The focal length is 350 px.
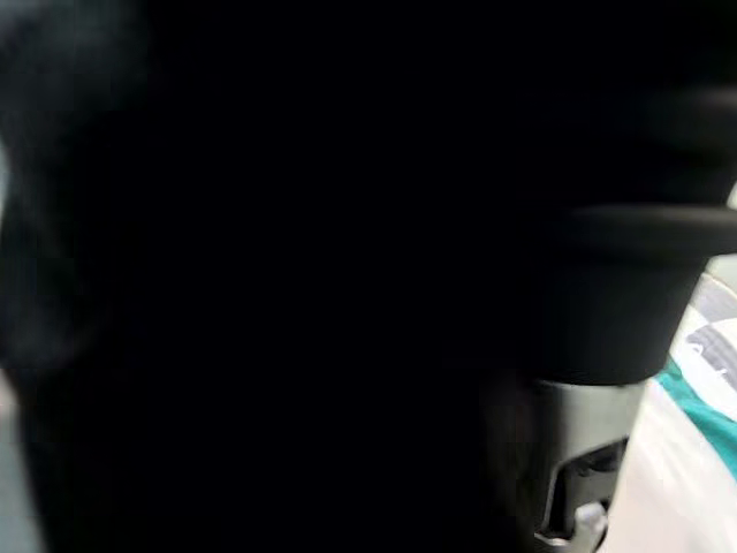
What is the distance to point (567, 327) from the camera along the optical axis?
70 mm

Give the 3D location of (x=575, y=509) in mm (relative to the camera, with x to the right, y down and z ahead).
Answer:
(50, 56, 88)

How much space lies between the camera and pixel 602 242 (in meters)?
0.06

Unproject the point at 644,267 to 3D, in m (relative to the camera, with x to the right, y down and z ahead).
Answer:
(0.046, -0.003, 0.061)

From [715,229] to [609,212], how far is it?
16mm

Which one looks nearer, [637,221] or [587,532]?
[637,221]

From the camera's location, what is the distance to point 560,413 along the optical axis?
74mm

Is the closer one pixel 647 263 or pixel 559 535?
pixel 647 263

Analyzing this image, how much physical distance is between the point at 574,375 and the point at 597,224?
0.108ft

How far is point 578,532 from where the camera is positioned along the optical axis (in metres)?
0.09

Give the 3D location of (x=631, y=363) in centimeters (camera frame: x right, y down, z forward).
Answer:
(5.1, 1.5, 7.0)

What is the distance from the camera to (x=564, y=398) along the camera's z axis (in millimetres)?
73

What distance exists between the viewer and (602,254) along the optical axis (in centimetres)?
6.1

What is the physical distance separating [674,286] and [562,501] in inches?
2.31

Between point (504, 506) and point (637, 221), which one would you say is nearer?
point (637, 221)

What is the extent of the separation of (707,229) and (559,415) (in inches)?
1.70

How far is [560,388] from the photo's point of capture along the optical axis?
7.3 cm

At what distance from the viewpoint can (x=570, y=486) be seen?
0.08m

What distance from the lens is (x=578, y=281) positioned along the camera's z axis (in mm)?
66

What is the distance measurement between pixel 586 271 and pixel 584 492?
0.06m
